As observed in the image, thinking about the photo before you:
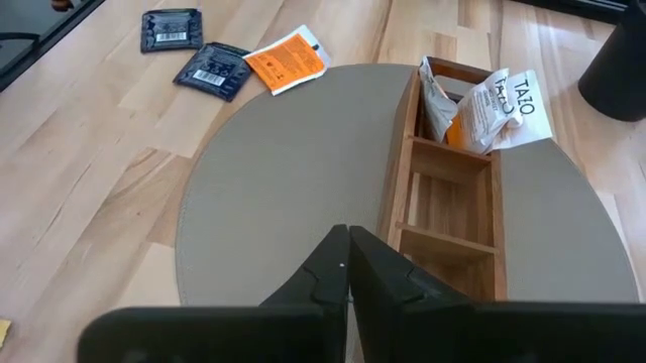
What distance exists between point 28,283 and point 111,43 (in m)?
0.257

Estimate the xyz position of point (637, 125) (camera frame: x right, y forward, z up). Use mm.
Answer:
(365, 373, 67)

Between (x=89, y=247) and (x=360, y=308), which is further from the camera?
(x=89, y=247)

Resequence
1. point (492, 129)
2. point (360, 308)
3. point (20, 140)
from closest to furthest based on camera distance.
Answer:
1. point (360, 308)
2. point (492, 129)
3. point (20, 140)

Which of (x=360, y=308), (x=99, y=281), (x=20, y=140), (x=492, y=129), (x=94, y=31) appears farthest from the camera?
(x=94, y=31)

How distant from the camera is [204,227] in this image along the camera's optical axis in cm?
25.5

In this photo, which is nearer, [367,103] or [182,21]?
[367,103]

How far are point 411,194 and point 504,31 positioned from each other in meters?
0.322

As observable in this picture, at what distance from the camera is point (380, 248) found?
0.086m

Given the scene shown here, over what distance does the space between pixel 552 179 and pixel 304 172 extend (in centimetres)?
24.1

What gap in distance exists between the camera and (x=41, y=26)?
13.82 inches

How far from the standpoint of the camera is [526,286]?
257 mm

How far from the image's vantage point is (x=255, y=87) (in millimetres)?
341

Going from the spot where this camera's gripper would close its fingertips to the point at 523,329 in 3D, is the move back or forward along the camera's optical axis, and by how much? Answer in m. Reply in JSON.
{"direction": "back", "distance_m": 0.074}

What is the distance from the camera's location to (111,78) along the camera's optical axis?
0.327 m

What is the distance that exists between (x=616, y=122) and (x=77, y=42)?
60.7cm

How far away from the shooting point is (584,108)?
379 mm

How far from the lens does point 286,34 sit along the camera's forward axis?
0.391 meters

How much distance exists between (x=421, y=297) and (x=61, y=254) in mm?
271

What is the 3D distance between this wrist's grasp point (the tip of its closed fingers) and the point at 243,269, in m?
0.155

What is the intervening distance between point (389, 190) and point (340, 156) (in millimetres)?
63

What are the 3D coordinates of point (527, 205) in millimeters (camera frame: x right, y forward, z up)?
(190, 297, -20)

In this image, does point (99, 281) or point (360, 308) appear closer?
point (360, 308)

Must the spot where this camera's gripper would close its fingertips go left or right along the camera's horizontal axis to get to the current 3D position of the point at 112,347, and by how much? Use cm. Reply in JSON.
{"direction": "left", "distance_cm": 3.3}

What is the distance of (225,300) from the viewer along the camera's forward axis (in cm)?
22.9

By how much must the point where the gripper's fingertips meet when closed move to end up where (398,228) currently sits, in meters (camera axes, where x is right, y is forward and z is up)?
(0.041, 0.107, -0.011)

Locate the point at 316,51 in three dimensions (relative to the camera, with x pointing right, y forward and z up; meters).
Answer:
(-0.004, 0.376, 0.152)
